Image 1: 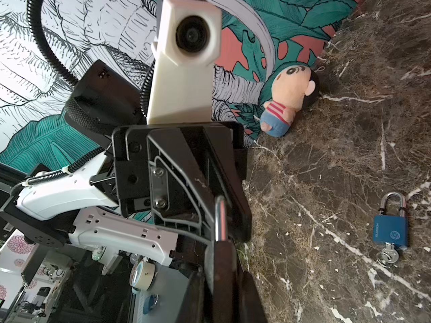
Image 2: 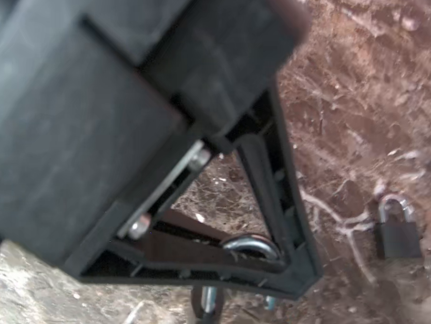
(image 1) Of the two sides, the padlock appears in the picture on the right.
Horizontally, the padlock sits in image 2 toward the right.
